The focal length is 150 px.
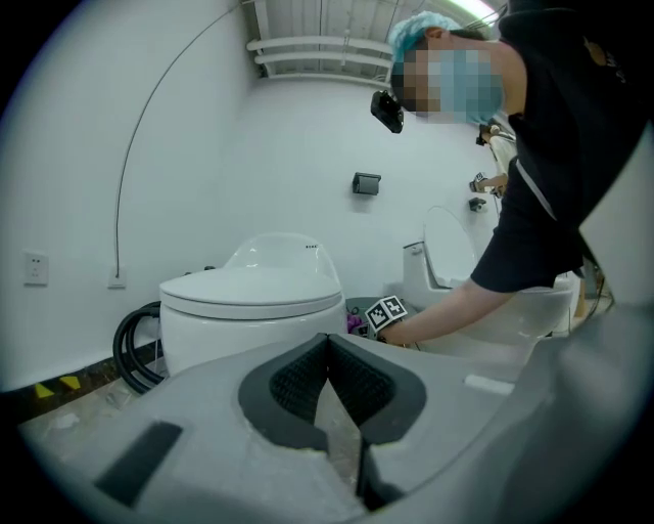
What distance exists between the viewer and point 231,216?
955 millimetres

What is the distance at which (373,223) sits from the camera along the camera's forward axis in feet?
3.316

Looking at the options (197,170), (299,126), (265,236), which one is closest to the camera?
(265,236)

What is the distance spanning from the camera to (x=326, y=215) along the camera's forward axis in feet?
3.268

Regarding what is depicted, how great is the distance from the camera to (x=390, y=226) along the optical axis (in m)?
1.017

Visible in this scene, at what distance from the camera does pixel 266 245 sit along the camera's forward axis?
0.622 metres

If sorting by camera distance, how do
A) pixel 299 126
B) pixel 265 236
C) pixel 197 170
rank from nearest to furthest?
pixel 265 236, pixel 197 170, pixel 299 126

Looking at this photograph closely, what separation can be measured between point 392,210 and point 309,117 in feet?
3.538

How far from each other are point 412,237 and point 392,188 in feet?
1.287

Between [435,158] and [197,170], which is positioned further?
[435,158]

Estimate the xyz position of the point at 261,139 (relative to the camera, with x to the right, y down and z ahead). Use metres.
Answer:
(-0.539, -0.977, 1.000)

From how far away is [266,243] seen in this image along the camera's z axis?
625mm

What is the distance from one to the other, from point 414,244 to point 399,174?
687mm

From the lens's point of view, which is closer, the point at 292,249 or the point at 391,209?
the point at 292,249

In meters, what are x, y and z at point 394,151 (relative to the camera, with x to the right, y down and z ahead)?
(0.556, -0.897, 1.060)

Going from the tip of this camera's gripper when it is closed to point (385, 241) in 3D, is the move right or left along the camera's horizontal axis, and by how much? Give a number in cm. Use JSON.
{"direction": "right", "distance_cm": 38.8}

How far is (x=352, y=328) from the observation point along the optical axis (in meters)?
0.500

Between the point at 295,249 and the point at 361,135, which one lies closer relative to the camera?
the point at 295,249

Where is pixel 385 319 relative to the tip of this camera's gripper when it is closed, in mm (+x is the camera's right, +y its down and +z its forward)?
(141, 100, 257)

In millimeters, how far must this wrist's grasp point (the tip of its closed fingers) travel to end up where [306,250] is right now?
545

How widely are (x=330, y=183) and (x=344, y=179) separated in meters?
0.109

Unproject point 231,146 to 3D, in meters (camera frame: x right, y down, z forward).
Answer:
(-0.797, -0.940, 0.979)

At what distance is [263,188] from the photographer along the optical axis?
0.981 meters

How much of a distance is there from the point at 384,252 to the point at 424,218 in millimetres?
442

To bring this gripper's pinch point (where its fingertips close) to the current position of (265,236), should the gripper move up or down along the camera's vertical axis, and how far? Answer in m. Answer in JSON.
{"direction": "up", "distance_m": 0.154}

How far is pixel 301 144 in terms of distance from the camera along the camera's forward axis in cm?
101.5

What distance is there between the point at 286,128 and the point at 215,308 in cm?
145.9
